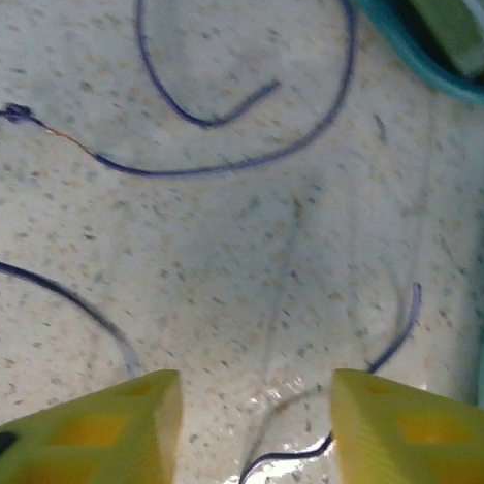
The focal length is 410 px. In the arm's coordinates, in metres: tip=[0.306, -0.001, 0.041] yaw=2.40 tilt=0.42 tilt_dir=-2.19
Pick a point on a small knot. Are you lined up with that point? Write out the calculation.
Small knot: at (18, 113)
Where the gripper would land: (261, 349)
Offset right in the image ≈ -0.073 m
Offset up in the image ≈ 0.073 m
Image right, in the arm's axes = (cos(yaw), sin(yaw)) = (cos(2.40), sin(2.40)) = (-0.737, 0.675)
Image up, in the arm's axes = (-sin(yaw), cos(yaw)) = (-0.675, -0.737)
Move = offset right × image right + offset up × image up = -0.073 × (-0.737, 0.675) + 0.073 × (-0.675, -0.737) = (0.005, -0.103) m
Target = tip + move = (0.306, -0.001) + (0.005, -0.103) = (0.311, -0.104) m
Distance to move = √(0.005² + (-0.103)²) = 0.103 m
Lined up (within 0.02 m)? 0.103 ≥ 0.02, so no
